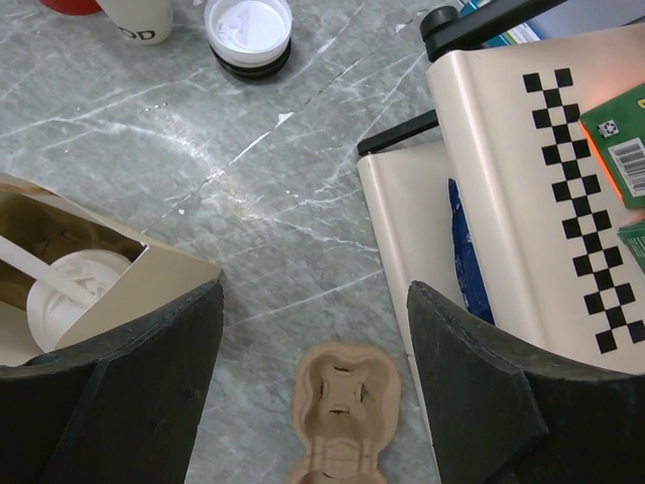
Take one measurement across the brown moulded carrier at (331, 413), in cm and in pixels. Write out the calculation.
True span ≈ 10.3 cm
Edges: (293, 411), (397, 419)
Apparent span = √((397 - 293)² + (419 - 411)²) = 104 px
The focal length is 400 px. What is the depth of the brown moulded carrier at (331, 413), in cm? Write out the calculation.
Depth = focal length × true span / apparent span = 400 × 10.3 / 104 = 39.6 cm
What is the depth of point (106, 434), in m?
0.071
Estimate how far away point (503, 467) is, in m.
0.072
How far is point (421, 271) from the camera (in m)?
0.440
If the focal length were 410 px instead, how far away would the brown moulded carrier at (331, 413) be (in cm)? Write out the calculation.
Depth = focal length × true span / apparent span = 410 × 10.3 / 104 = 40.6 cm
